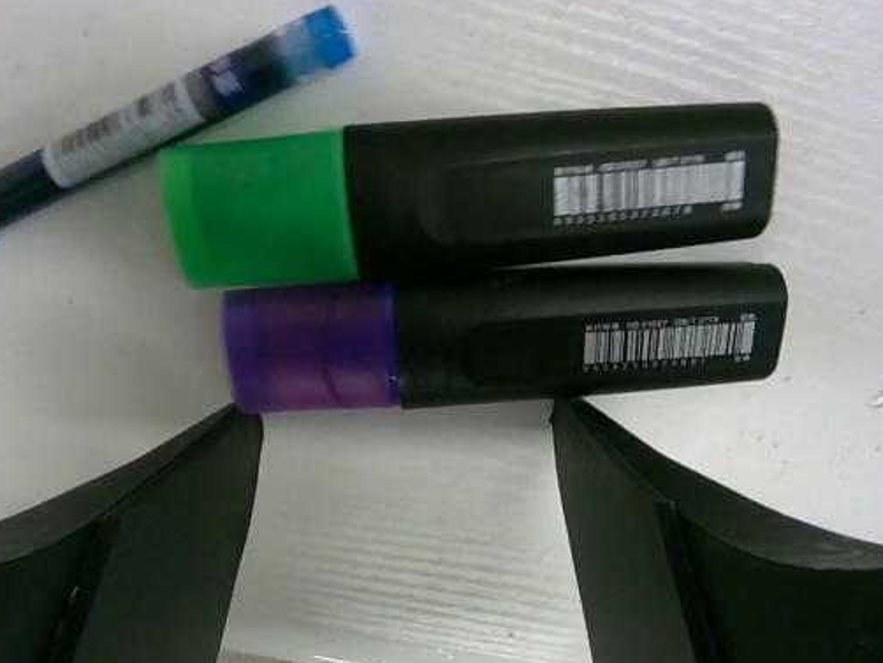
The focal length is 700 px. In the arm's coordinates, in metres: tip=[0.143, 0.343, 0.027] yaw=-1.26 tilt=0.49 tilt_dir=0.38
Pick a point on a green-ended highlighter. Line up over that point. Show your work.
Green-ended highlighter: pixel (470, 204)
Going straight down, the gripper lands at: (406, 412)
Offset right in the image ~ 0.013 m
Offset up in the image ~ 0.048 m
Image right, in the arm's axes = (cos(yaw), sin(yaw)) = (cos(-1.26), sin(-1.26)) = (0.306, -0.952)
Image up, in the arm's axes = (-sin(yaw), cos(yaw)) = (0.952, 0.306)
Move = offset right * image right + offset up * image up = 0.013 * (0.306, -0.952) + 0.048 * (0.952, 0.306) = (0.050, 0.002) m
New position = tip + move = (0.143, 0.343) + (0.050, 0.002) = (0.193, 0.345) m
Distance to move = sqrt(0.050**2 + 0.002**2) = 0.050 m
Lined up before moving (within 0.02 m)? 0.050 >= 0.02, so no
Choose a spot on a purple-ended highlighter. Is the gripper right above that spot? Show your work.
Purple-ended highlighter: pixel (509, 345)
Going straight down, the gripper lands at: (406, 412)
Offset right in the image ~ 0.020 m
Offset up in the image ~ 0.023 m
Image right, in the arm's axes = (cos(yaw), sin(yaw)) = (cos(-1.26), sin(-1.26)) = (0.306, -0.952)
Image up, in the arm's axes = (-sin(yaw), cos(yaw)) = (0.952, 0.306)
Move = offset right * image right + offset up * image up = 0.020 * (0.306, -0.952) + 0.023 * (0.952, 0.306) = (0.028, -0.012) m
New position = tip + move = (0.143, 0.343) + (0.028, -0.012) = (0.171, 0.331) m
Distance to move = sqrt(0.028**2 + (-0.012)**2) = 0.030 m
Lined up (within 0.02 m)? 0.030 >= 0.02, so no
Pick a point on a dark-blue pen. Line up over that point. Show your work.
Dark-blue pen: pixel (94, 152)
Going straight down, the gripper lands at: (406, 412)
Offset right in the image ~ -0.056 m
Offset up in the image ~ 0.056 m
Image right, in the arm's axes = (cos(yaw), sin(yaw)) = (cos(-1.26), sin(-1.26)) = (0.306, -0.952)
Image up, in the arm's axes = (-sin(yaw), cos(yaw)) = (0.952, 0.306)
Move = offset right * image right + offset up * image up = -0.056 * (0.306, -0.952) + 0.056 * (0.952, 0.306) = (0.036, 0.070) m
New position = tip + move = (0.143, 0.343) + (0.036, 0.070) = (0.179, 0.413) m
Distance to move = sqrt(0.036**2 + 0.070**2) = 0.079 m
Lined up before moving (within 0.02 m)? 0.079 >= 0.02, so no
